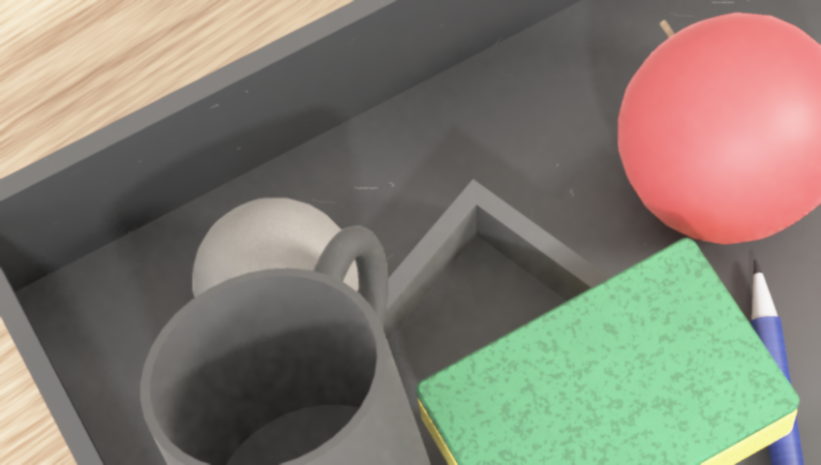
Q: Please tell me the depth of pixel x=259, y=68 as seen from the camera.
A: 74.3 cm
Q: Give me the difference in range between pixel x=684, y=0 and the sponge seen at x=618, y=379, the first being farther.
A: 11.8 cm
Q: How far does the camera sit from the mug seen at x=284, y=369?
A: 71.8 cm
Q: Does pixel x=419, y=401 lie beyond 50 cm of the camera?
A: yes
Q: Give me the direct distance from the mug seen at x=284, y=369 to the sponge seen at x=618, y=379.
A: 10.8 cm
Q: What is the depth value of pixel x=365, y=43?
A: 76.6 cm
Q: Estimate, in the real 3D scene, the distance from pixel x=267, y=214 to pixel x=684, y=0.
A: 19.1 cm
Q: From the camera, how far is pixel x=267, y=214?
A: 74.4 cm
